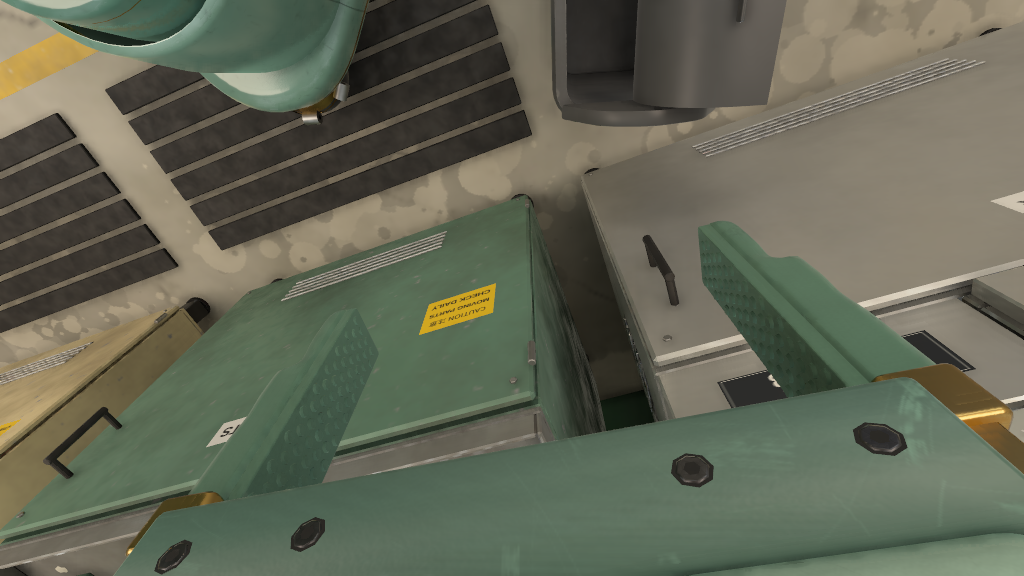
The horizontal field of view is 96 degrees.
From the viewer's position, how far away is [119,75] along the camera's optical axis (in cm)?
107.7

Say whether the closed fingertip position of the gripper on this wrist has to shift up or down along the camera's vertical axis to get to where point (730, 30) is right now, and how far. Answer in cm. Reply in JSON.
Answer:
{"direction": "up", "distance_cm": 30.1}

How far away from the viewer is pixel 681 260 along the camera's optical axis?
2.038 feet

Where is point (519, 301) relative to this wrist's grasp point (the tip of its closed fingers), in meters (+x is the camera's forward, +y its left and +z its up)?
(0.530, -0.006, -0.018)

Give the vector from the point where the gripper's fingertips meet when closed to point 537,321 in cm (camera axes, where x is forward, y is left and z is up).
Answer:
(51.0, -3.2, -4.5)

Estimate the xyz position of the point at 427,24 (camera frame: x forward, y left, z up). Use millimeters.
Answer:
(1015, 184, 573)

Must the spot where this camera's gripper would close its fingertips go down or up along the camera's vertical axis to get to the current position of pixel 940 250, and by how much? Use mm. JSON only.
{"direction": "up", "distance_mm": 40}

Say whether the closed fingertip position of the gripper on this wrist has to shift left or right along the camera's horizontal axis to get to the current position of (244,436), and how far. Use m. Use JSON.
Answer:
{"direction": "left", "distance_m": 0.066}

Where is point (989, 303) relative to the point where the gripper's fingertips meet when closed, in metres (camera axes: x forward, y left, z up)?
(0.255, -0.412, -0.011)

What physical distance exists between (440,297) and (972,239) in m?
0.668

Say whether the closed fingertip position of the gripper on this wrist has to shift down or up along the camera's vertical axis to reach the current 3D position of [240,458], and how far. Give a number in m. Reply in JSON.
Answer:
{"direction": "down", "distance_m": 0.034}

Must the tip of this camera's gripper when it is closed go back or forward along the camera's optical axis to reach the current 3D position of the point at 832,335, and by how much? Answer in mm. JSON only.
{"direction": "back", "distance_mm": 67}

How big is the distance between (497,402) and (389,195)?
836 millimetres

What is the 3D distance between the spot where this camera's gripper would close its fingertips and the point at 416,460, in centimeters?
40.9

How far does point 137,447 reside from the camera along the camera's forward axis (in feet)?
2.359

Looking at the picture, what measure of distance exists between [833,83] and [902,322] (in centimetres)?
88.0

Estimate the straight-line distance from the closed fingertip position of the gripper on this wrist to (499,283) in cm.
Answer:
60.3

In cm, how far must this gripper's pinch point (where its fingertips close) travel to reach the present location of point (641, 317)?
42.3

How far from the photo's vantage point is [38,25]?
1.030m

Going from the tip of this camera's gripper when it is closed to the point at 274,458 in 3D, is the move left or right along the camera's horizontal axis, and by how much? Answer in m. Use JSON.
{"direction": "left", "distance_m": 0.057}
